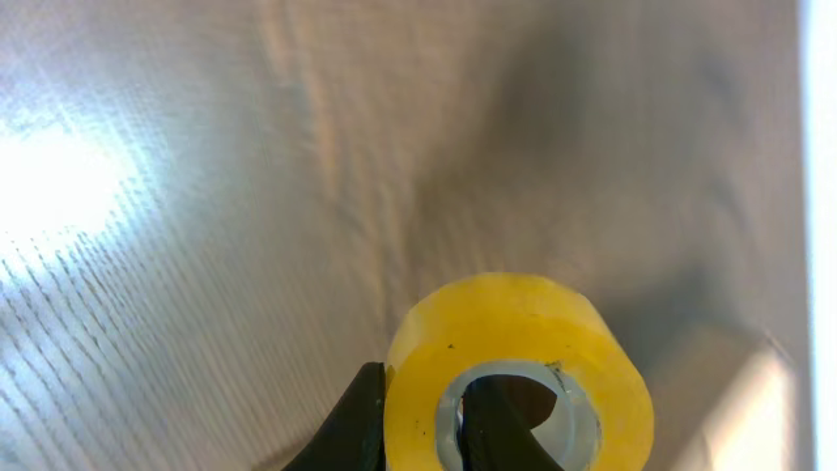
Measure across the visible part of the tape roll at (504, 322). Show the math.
Physical size: about 5.0 cm
Opposite edges: (387, 372), (637, 372)
Apparent size = 637 - 387 = 250 px
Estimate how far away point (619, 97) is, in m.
0.264
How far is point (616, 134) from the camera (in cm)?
27.0
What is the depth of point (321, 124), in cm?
21.1
